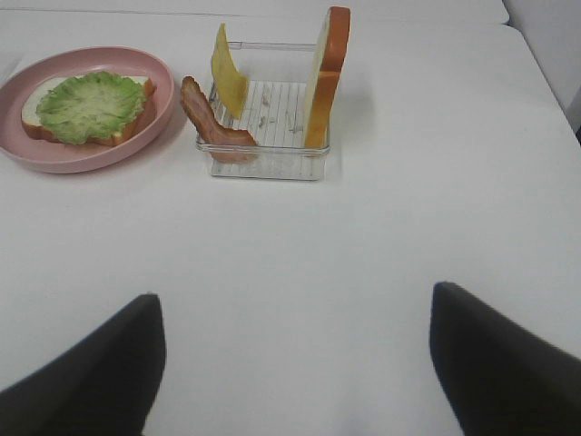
Q: With only leftward moves allowed in the camera's view, which of the bacon at pixel column 196, row 106 or the white bread slice at pixel column 333, row 36 should be moved to close the gap between them?
A: the white bread slice
Q: Drawing a vertical line through the bacon at pixel column 196, row 106, how many of the white bread slice at pixel column 333, row 36 and the bacon at pixel column 196, row 106 lie strictly to its right in the picture: none or one?
A: one
